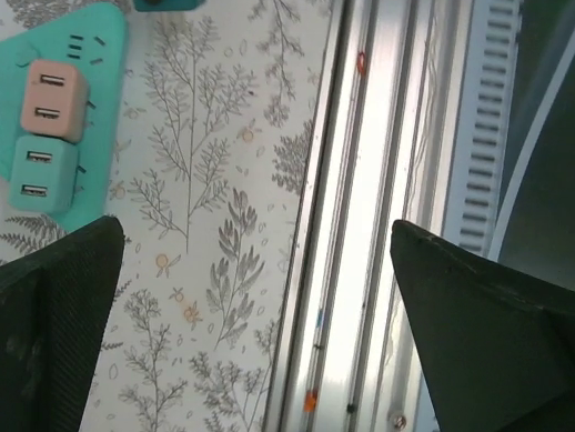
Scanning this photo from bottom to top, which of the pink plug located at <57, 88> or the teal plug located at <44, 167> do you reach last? The pink plug
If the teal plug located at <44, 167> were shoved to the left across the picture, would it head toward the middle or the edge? The edge
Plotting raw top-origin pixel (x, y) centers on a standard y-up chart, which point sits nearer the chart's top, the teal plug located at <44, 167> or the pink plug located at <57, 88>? The teal plug
